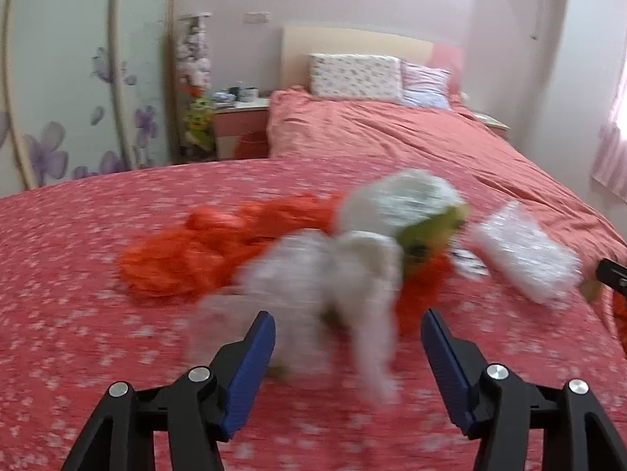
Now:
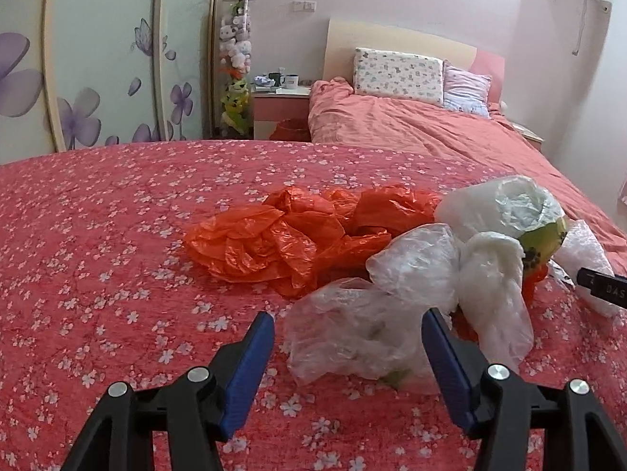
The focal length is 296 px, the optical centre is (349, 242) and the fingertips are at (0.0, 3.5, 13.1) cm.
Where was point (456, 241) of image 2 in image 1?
[322, 244]
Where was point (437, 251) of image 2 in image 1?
[298, 256]
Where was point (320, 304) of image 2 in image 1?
[207, 311]
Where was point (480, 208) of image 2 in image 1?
[364, 208]
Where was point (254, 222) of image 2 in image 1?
[171, 243]
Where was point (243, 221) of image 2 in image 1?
[163, 243]
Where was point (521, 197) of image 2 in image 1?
[406, 192]
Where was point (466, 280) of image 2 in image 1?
[330, 281]
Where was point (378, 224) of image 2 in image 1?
[270, 234]
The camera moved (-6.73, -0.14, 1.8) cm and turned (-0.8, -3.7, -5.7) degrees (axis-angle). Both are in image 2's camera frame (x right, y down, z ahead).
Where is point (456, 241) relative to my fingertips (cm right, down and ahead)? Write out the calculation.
Same point in image 1: (322, 244)
Lens distortion: small
Corrected for the turn = (322, 244) rotated by (0.8, 3.7, 5.7) degrees = (341, 238)
Shift in x = 341 - 456 = -115 px
Pixels from centre = 341 - 349 = -8 px
Depth = (focal length * move right - pixels from centre * move ahead) / shift = (296 * (-6.73) - (-8) * 1.8) / (-115) = (-1992.08 - (-14.4)) / (-115) = -1977.68 / (-115) = 17.2 cm
Right of the camera ≈ 6.5 cm
Down from the camera ≈ -0.1 cm
From the fingertips = (right, down, depth) - fingertips = (6.5, -0.1, 17.2) - (0.0, 3.5, 13.1) = (6.5, -3.6, 4.1) cm
Between the fingers? no
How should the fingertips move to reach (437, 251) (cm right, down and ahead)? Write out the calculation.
Same point in image 1: (298, 256)
Lens distortion: small
Corrected for the turn = (298, 256) rotated by (0.8, 3.7, 5.7) degrees = (317, 248)
Shift in x = 317 - 437 = -120 px
Pixels from centre = 317 - 349 = -32 px
Depth = (focal length * move right - pixels from centre * move ahead) / shift = (296 * (-6.73) - (-32) * 1.8) / (-120) = (-1992.08 - (-57.6)) / (-120) = -1934.48 / (-120) = 16.1 cm
Right of the camera ≈ 5.0 cm
Down from the camera ≈ 0.5 cm
From the fingertips = (right, down, depth) - fingertips = (5.0, 0.5, 16.1) - (0.0, 3.5, 13.1) = (5.0, -3.0, 3.0) cm
Between the fingers? no
